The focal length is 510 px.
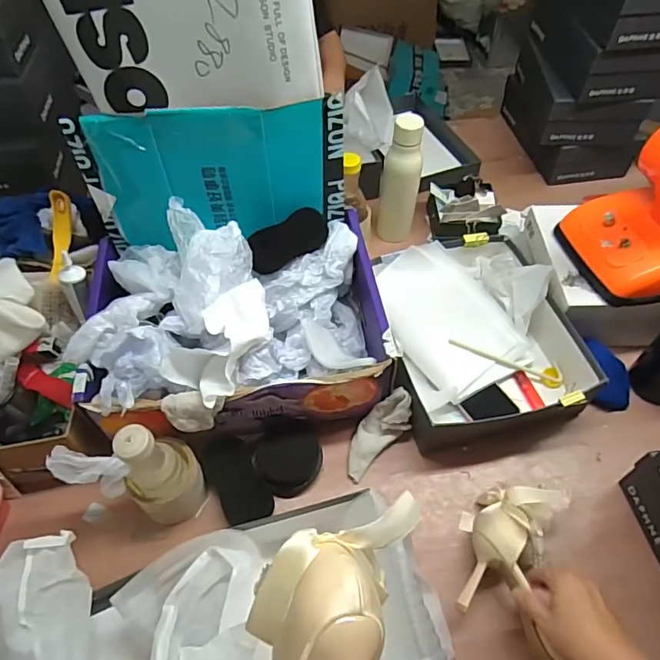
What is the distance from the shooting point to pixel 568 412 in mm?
752

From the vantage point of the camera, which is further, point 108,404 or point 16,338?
point 16,338

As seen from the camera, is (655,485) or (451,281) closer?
(655,485)

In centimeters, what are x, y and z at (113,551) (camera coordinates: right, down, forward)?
(-28.3, 28.9, 66.1)

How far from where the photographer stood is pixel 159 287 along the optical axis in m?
0.69

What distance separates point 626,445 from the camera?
71.6 centimetres

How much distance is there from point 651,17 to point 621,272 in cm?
41.1

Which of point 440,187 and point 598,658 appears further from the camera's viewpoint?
point 440,187

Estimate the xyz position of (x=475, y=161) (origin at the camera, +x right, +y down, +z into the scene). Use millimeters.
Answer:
(306, -353, 1062)

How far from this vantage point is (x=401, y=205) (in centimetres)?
91.9

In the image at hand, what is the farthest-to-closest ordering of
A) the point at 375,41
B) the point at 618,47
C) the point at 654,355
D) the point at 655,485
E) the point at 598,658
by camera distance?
1. the point at 375,41
2. the point at 618,47
3. the point at 654,355
4. the point at 655,485
5. the point at 598,658

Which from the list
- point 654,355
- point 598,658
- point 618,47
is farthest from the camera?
point 618,47

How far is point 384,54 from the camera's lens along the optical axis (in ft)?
8.22

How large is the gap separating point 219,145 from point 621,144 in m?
0.78

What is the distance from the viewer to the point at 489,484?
689 mm

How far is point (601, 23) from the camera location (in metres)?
0.81

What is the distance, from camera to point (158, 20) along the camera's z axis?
1.827 ft

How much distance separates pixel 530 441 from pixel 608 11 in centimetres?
68.4

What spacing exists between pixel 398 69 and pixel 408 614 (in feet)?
7.90

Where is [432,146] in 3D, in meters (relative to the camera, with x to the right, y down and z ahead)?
(0.226, -0.404, 1.113)

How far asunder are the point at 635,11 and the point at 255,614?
94.7cm

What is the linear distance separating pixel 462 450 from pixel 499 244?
364mm

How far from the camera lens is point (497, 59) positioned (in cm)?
251.3
